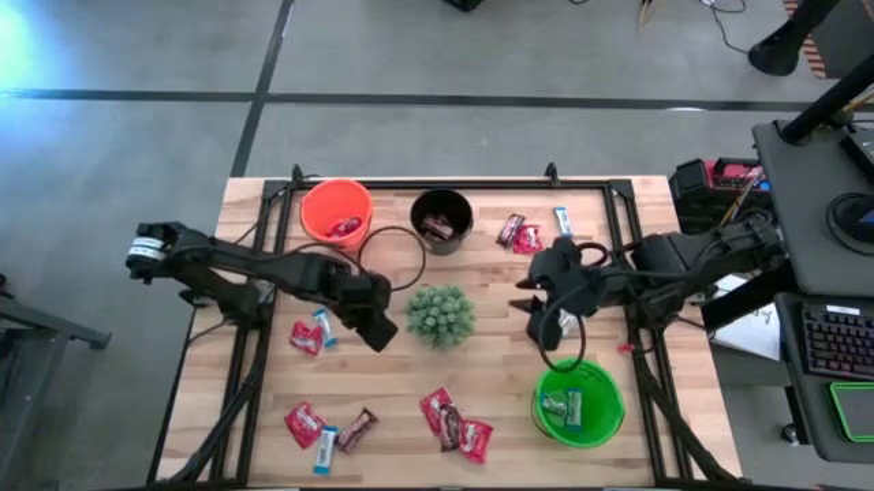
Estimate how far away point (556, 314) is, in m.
0.656
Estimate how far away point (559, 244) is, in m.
0.706
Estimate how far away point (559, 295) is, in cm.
64.0
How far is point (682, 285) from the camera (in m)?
0.547
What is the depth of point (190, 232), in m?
0.660
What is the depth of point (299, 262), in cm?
70.5
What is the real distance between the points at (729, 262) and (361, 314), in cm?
65.2
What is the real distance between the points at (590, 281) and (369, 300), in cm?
35.9
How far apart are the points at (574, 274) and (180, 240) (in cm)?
57.3
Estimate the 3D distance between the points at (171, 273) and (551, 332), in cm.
58.8
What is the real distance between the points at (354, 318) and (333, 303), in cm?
10.9
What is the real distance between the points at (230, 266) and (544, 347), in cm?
49.3
